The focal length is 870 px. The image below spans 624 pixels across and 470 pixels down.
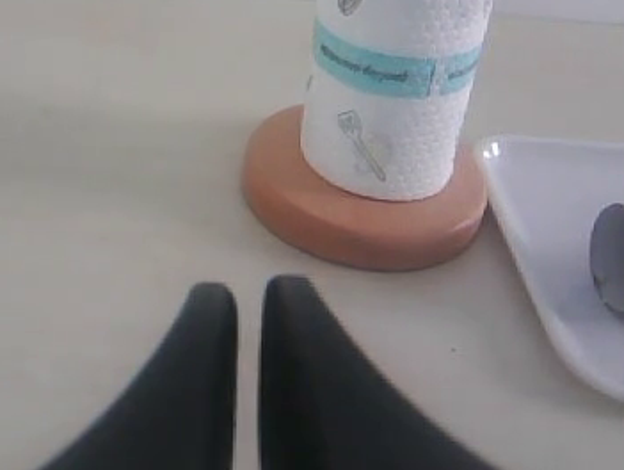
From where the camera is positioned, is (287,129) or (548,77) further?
(548,77)

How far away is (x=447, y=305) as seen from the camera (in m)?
0.403

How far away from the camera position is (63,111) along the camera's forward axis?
1.584ft

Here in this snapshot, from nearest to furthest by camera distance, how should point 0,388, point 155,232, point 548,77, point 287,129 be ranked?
1. point 0,388
2. point 155,232
3. point 287,129
4. point 548,77

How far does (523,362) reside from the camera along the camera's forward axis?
1.256 feet

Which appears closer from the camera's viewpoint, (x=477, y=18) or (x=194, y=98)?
(x=477, y=18)

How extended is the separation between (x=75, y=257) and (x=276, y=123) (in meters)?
0.134

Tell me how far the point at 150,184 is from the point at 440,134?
147 mm

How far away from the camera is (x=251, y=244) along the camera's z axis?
415mm

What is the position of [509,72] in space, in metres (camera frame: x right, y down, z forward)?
(0.137, -0.114, 0.614)

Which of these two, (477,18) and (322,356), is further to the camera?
(477,18)

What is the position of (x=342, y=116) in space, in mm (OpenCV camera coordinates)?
(14, -54, 397)

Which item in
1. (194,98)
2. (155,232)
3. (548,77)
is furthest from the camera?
(548,77)

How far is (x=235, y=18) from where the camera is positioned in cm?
61.7

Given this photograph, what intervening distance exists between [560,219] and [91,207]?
24.0 cm

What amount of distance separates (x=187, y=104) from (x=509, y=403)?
255mm

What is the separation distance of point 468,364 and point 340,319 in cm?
5.5

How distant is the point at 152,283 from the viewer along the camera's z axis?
0.383m

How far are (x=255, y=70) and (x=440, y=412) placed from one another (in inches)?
11.14

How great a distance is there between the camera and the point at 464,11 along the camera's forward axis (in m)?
0.357

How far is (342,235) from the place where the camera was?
0.406m

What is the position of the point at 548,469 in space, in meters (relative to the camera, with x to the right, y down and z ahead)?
(0.086, 0.085, 0.341)

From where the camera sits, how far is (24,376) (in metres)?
0.331
